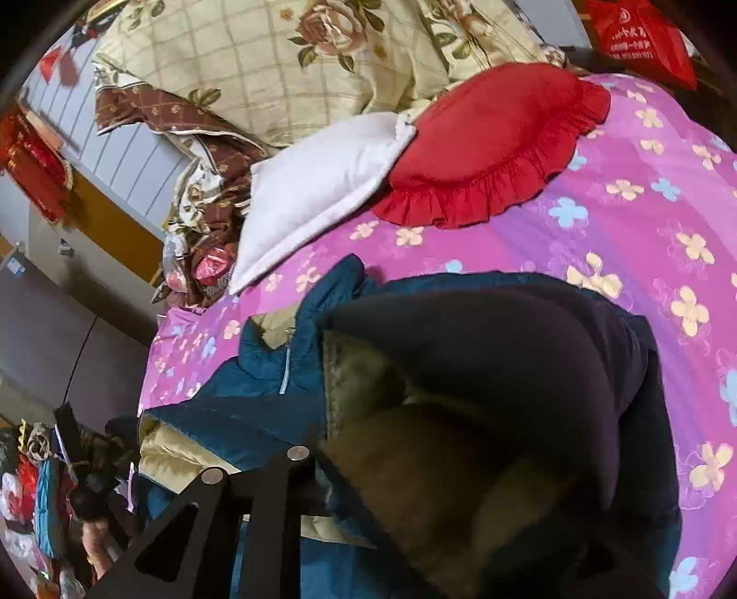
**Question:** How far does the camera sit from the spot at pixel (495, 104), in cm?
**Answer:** 24.0 centimeters

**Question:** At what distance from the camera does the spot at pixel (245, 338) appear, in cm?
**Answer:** 34.1 centimeters

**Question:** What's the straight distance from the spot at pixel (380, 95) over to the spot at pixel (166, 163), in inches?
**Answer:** 30.9 inches

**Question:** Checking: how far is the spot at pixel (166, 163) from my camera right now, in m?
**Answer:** 0.692 meters

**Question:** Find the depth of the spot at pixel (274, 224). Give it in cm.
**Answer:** 43.8 centimeters

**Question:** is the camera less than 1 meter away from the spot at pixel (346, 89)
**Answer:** yep

